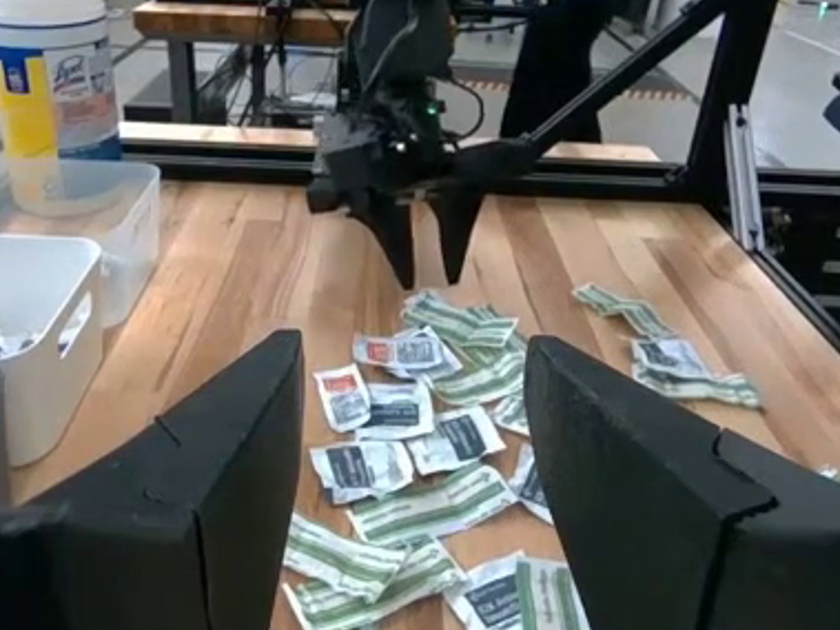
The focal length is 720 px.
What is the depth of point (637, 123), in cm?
328.6
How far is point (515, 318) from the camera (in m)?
0.55
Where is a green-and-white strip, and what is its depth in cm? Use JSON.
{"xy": [431, 511], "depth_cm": 38.7}
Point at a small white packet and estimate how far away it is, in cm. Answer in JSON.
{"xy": [400, 402], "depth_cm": 46.3}
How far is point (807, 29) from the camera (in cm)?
494.1
